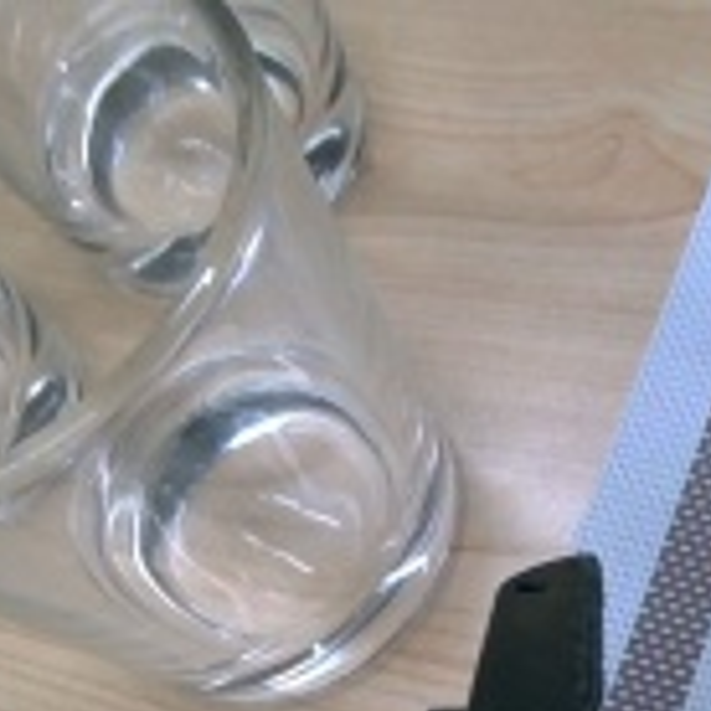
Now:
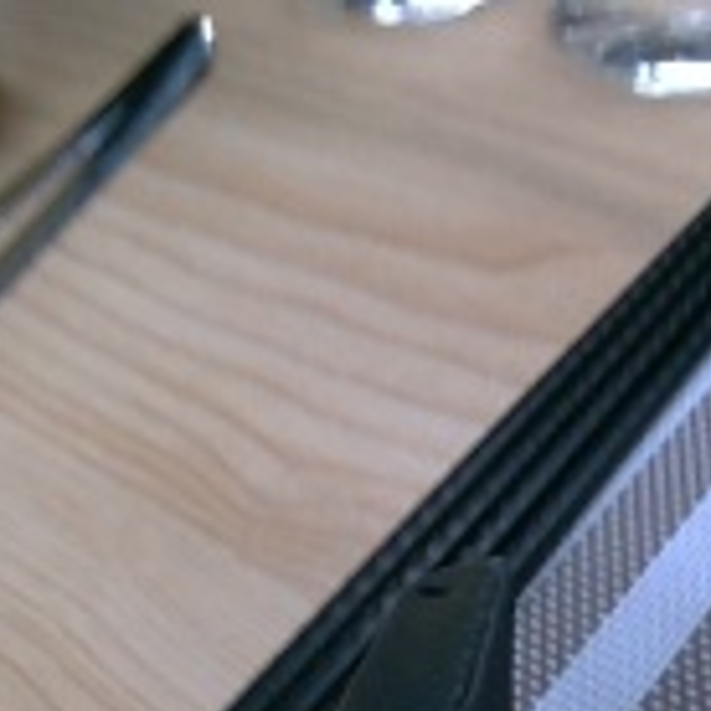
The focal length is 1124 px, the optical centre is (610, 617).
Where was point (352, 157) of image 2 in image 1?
out of view
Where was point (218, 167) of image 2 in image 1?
out of view
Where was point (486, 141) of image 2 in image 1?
out of view
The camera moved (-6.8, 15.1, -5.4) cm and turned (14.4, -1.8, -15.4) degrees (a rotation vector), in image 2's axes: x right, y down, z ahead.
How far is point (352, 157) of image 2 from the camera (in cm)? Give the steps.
In image 1: out of view, so can't triangulate
Estimated depth: about 22.6 cm
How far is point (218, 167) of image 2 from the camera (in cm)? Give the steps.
In image 1: out of view, so can't triangulate
Estimated depth: about 22.8 cm
